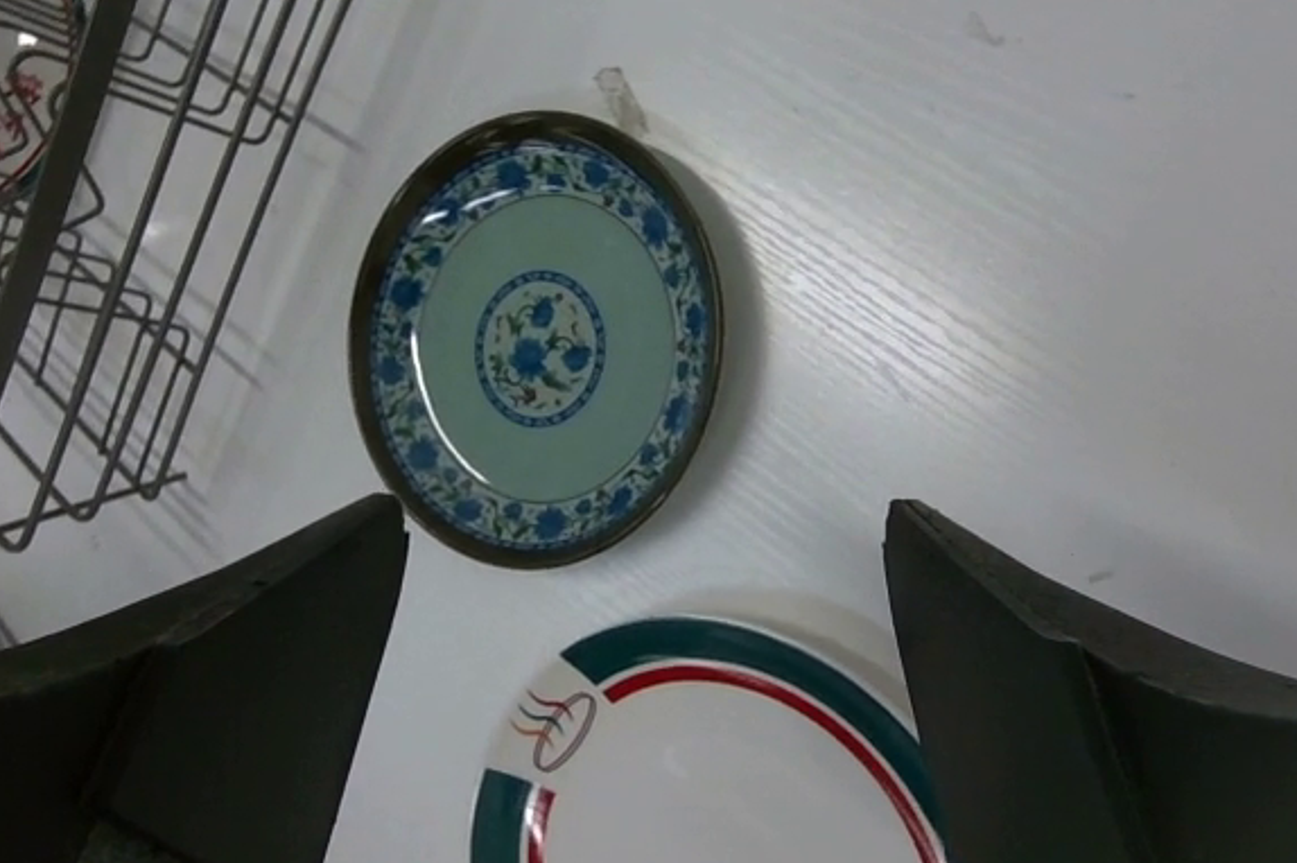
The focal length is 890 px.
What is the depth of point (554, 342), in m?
0.303
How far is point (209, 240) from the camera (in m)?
0.390
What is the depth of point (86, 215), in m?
0.424
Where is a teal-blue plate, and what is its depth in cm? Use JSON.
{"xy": [536, 330], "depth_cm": 30.7}
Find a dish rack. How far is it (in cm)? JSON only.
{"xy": [80, 301], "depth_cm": 43.2}
